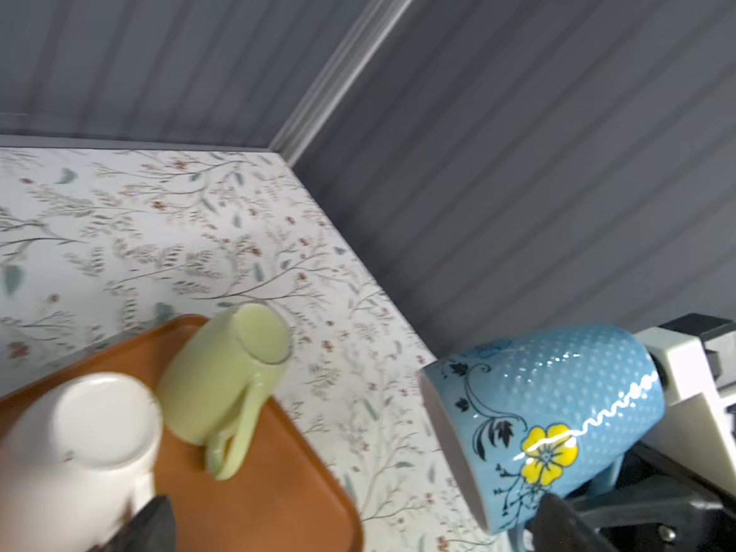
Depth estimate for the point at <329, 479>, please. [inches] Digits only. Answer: 16.2
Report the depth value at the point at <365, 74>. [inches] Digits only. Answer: 27.9
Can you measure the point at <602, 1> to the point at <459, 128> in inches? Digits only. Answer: 8.8
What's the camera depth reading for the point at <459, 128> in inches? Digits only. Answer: 26.0
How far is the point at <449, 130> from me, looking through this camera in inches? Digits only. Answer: 26.3
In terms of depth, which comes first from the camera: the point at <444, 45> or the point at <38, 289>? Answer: point at <38, 289>
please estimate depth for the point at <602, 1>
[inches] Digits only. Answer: 21.8
